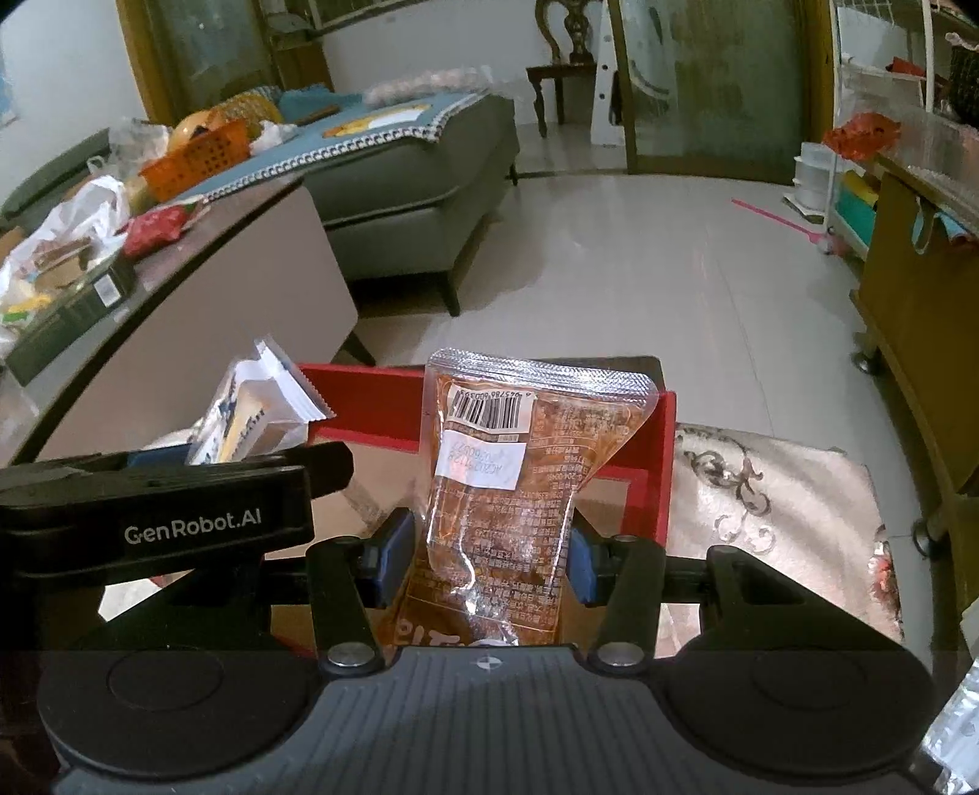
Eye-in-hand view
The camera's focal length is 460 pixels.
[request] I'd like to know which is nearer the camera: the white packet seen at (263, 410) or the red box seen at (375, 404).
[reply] the white packet
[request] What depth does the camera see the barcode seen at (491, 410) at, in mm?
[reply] 151 millimetres
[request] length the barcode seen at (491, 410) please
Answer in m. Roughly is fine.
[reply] 0.03 metres
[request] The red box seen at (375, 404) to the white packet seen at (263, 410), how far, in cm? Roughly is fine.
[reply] 17 centimetres
